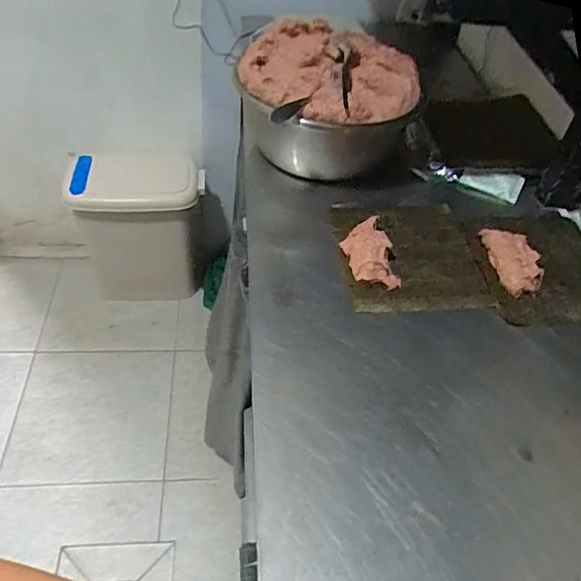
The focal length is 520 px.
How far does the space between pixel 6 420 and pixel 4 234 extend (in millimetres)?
620

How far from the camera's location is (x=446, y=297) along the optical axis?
2.152ft

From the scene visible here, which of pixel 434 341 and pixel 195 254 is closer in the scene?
pixel 434 341

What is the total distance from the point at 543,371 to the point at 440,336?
116 mm

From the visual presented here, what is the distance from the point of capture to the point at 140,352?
1.548m

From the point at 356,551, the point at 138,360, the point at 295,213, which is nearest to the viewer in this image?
the point at 356,551

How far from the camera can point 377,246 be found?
2.221 ft

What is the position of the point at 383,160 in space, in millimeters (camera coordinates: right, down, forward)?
(138, -192, 773)

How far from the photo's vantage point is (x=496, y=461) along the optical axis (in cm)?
51.1

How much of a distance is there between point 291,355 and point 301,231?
0.243 meters

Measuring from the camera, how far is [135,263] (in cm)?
169.4

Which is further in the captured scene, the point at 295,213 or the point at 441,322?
the point at 295,213

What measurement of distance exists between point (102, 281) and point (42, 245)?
233mm

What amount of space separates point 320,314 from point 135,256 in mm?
1201

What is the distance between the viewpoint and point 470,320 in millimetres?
634

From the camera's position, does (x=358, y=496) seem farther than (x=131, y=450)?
No

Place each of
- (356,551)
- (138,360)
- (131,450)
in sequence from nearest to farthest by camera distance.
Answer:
(356,551)
(131,450)
(138,360)

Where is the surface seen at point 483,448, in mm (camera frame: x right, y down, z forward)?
(191, 156, 518)

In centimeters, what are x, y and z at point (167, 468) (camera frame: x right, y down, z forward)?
(-30.1, 43.5, 128.5)

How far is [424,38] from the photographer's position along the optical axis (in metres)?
1.103

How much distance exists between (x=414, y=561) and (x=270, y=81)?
56.9cm

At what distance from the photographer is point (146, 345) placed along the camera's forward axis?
156.7cm

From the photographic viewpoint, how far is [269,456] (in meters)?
0.498
